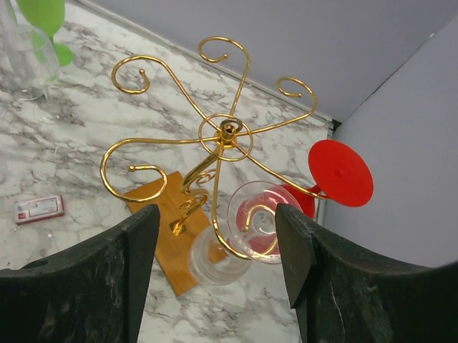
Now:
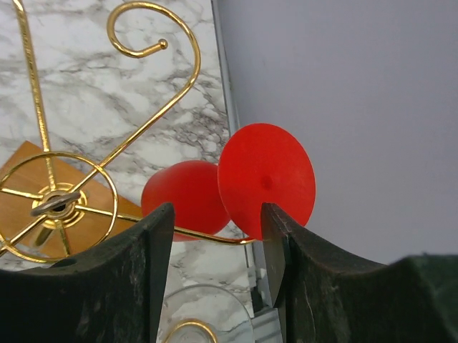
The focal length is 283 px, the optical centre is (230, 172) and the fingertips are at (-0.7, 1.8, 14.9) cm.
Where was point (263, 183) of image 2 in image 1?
[335, 173]
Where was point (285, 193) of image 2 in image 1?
[348, 182]
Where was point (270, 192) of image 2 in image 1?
[341, 179]
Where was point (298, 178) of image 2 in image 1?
[358, 173]
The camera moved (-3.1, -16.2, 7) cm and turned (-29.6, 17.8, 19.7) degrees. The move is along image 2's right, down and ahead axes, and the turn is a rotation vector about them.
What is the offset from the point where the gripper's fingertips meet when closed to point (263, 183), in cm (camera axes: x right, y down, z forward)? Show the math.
Match in image 1: (335, 173)
Lens distortion: small
With the camera's turn undone = (335, 173) rotated by (29.6, -17.8, -19.7) degrees = (218, -6)
Parallax in y = -6 - 183 = -189 px
Pixels from centre = -6 - 172 = -178 px
Depth = (focal length * move down - pixels from centre * move ahead) / parallax = (283 * (-16.2) - (-178) * 7) / (-189) = (-4584.6 - (-1246)) / (-189) = -3338.6 / (-189) = 17.7 cm
Right of the camera = (x - centre x) * depth / focal length = (263 - 230) * 17.7 / 283 = 2.1 cm
Down from the camera = (y - centre y) * depth / focal length = (183 - 172) * 17.7 / 283 = 0.7 cm
Offset = (right, down, depth) - fingertips = (2.1, 0.7, 17.7) - (-0.7, 1.8, 14.9) = (2.8, -1.1, 2.8) cm
Between the fingers? no
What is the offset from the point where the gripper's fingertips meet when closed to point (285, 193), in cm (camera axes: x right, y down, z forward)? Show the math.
Match in image 1: (348, 182)
Lens distortion: small
With the camera's turn undone = (348, 182) rotated by (29.6, -17.8, -19.7) degrees = (233, 1)
Parallax in y = 1 - 193 = -192 px
Pixels from centre = 1 - 172 = -171 px
Depth = (focal length * move down - pixels from centre * move ahead) / parallax = (283 * (-16.2) - (-171) * 7) / (-192) = (-4584.6 - (-1197)) / (-192) = -3387.6 / (-192) = 17.6 cm
Right of the camera = (x - centre x) * depth / focal length = (285 - 230) * 17.6 / 283 = 3.4 cm
Down from the camera = (y - centre y) * depth / focal length = (193 - 172) * 17.6 / 283 = 1.3 cm
Offset = (right, down, depth) - fingertips = (3.4, 1.3, 17.6) - (-0.7, 1.8, 14.9) = (4.1, -0.5, 2.7) cm
Between the fingers? no
